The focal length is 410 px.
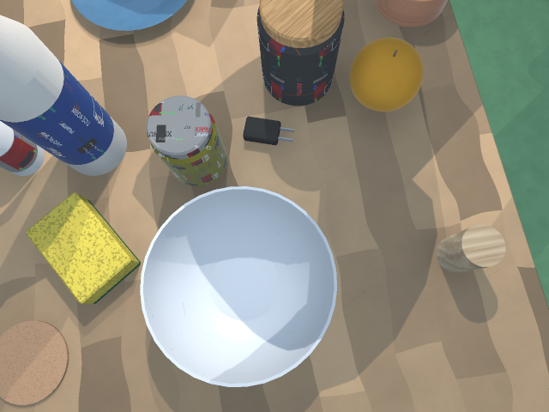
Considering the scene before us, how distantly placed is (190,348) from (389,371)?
0.696 feet

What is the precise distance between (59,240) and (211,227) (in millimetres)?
166

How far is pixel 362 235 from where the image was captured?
1.566 feet

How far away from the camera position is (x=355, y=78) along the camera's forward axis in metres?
0.47

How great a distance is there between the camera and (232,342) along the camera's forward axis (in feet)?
1.44

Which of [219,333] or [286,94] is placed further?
[286,94]

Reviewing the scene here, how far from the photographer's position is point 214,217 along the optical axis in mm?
455

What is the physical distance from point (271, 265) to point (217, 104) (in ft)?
0.71

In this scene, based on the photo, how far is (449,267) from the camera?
449mm

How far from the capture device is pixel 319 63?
43.1 cm

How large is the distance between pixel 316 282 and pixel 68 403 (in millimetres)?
298

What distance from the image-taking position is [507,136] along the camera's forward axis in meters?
1.44

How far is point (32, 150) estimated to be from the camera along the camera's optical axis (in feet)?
1.60

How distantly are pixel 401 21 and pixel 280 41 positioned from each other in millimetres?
221

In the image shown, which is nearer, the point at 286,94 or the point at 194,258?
the point at 194,258

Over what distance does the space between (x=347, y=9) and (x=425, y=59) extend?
0.12 m

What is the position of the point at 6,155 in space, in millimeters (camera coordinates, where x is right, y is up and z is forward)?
(-296, 55, 455)

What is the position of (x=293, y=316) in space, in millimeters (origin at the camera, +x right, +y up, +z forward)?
(21, -118, 442)

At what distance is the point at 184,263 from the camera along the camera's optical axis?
455 mm

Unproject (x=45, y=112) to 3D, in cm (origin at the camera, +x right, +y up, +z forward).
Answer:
(-20.1, 8.2, 36.2)

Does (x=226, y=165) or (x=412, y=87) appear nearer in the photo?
(x=412, y=87)
